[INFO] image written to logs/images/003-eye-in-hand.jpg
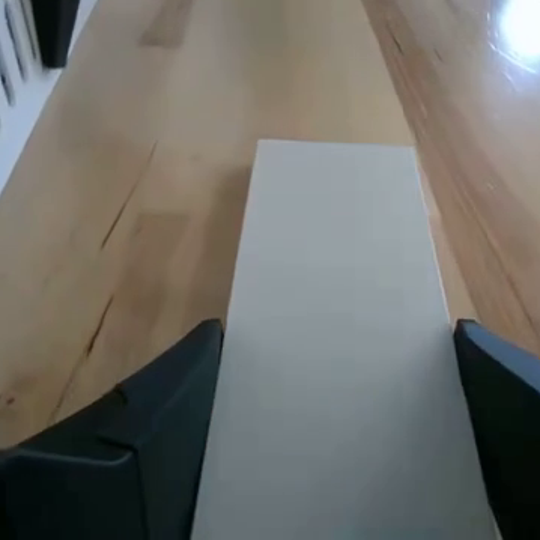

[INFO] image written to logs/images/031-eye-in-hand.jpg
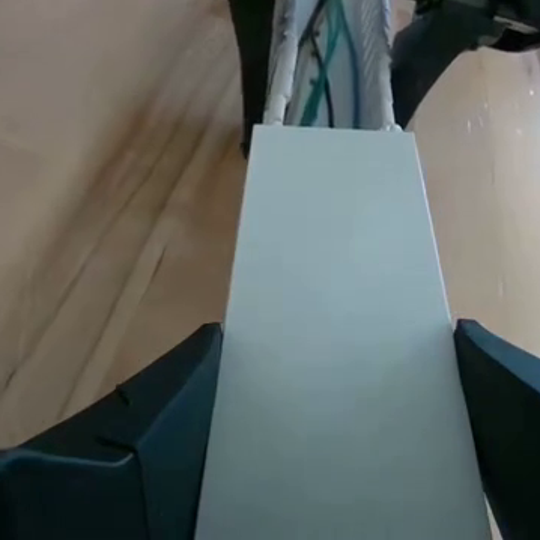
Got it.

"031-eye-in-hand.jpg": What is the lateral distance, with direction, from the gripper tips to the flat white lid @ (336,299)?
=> 0.4 centimeters to the left
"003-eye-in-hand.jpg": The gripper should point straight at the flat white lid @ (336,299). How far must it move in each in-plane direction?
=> 0.4 centimeters to the left, 1.3 centimeters up
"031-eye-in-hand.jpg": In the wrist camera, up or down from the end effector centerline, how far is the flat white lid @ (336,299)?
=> 1.4 centimeters up
